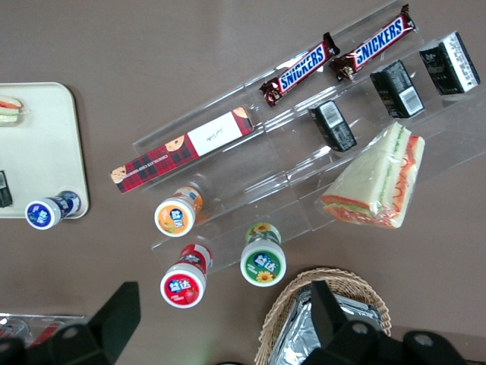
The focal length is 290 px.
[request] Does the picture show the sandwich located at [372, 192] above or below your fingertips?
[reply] above
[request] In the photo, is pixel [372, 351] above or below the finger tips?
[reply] below
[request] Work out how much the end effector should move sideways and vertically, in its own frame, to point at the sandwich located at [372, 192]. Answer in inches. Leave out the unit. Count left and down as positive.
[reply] [-5.6, -0.9]
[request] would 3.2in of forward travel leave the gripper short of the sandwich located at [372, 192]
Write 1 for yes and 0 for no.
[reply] 1
